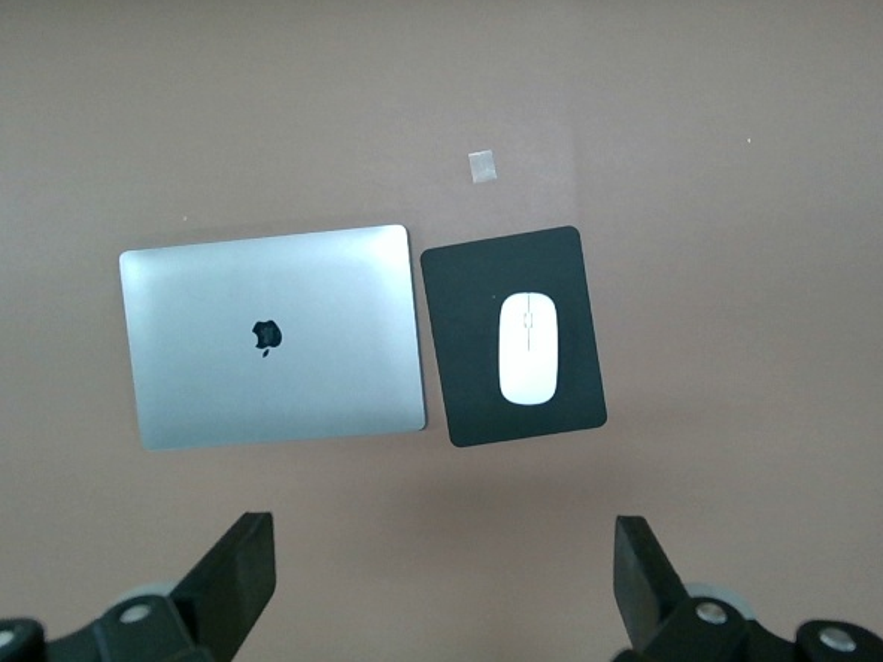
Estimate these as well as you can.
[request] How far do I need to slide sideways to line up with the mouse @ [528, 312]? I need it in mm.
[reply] 56 millimeters right
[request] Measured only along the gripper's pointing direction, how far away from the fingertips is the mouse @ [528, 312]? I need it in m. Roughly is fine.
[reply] 0.42 meters
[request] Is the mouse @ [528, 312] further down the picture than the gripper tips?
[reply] no
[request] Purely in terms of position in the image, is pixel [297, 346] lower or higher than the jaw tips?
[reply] higher
